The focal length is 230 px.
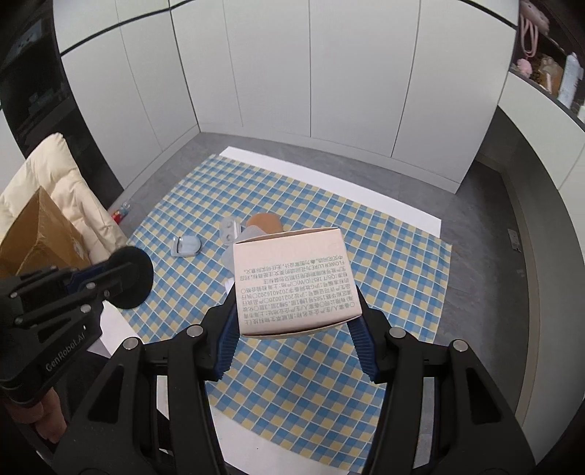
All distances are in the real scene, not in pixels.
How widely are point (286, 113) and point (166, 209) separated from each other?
975mm

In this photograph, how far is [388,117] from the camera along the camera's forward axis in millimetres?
927

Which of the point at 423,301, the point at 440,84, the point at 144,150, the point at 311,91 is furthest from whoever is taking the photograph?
the point at 144,150

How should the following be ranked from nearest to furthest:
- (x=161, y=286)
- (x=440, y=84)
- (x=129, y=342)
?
1. (x=129, y=342)
2. (x=161, y=286)
3. (x=440, y=84)

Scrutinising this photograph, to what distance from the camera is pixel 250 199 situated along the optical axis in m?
0.439

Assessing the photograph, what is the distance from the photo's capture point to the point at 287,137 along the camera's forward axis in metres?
1.289

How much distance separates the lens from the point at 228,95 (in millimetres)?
1175

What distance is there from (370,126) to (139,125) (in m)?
1.318

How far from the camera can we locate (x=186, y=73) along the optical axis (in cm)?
111.2

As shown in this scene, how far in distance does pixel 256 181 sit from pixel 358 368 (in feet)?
1.300

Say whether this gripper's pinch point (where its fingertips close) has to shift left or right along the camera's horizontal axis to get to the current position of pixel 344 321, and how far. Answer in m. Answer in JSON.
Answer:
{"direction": "right", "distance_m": 0.020}

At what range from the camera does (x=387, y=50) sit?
2.168 feet

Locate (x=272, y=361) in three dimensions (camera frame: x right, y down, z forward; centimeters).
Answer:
(-2.8, 17.7, 26.7)

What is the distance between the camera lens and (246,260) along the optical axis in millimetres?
96

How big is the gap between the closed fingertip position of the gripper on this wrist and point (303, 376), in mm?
200

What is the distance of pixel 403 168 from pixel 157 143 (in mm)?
1519

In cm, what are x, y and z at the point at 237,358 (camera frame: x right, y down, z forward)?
(-7.8, 17.7, 26.9)

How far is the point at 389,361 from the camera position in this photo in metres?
0.065

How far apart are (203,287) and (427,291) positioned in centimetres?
36.3

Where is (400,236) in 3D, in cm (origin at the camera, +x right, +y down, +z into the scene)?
(19.2, 1.0, 37.4)

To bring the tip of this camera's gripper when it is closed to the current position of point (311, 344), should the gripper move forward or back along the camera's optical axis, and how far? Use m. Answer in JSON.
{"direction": "forward", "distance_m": 0.150}

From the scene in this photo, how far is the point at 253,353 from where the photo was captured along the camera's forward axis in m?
0.274

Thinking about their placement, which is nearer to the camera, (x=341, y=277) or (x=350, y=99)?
(x=341, y=277)

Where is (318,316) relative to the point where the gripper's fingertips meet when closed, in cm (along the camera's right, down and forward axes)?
(0.9, -0.2, -4.4)

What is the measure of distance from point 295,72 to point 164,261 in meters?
1.047

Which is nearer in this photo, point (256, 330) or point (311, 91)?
point (256, 330)

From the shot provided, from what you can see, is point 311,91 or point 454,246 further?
point 311,91
